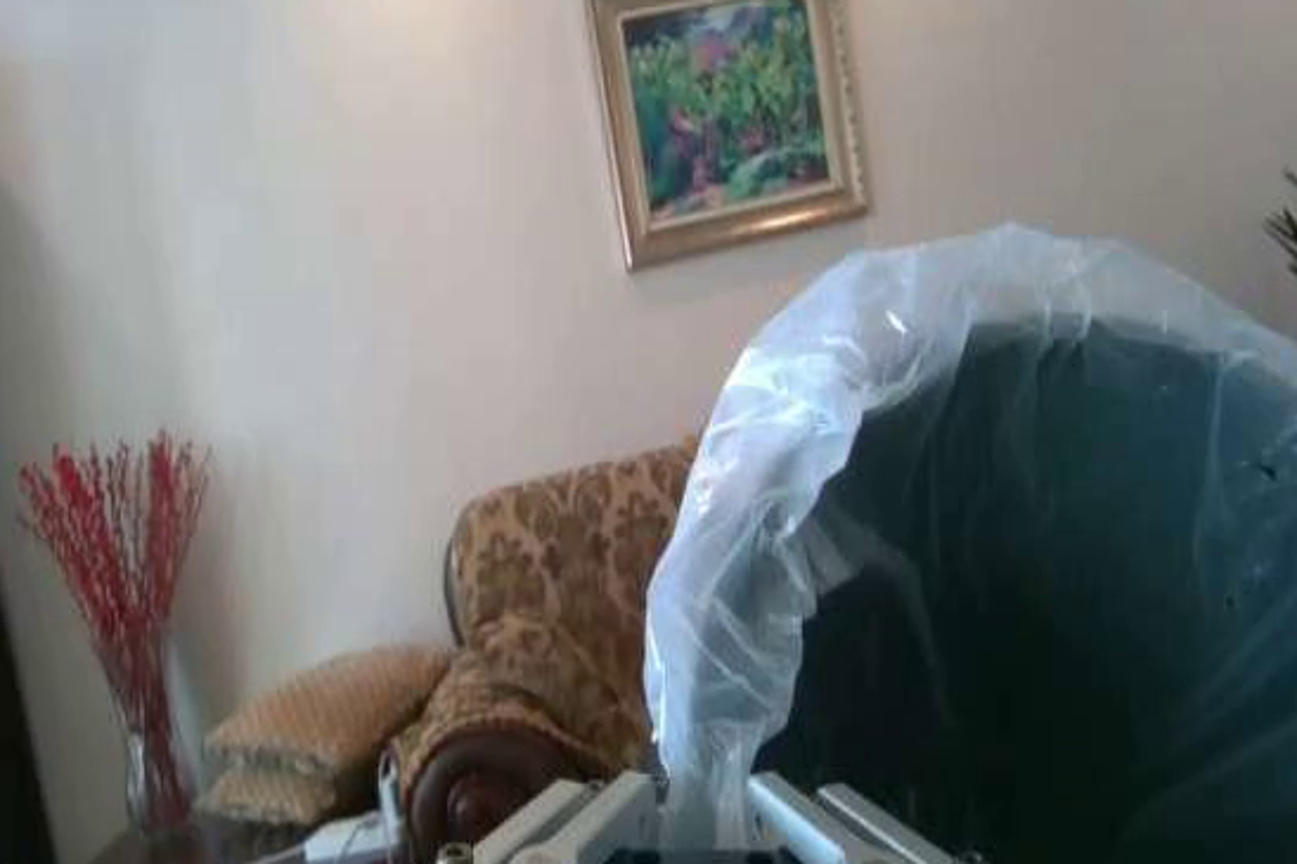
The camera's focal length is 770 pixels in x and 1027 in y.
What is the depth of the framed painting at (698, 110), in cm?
254.0
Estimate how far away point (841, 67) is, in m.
2.501
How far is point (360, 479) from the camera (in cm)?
223.5
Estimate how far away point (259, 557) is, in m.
2.178
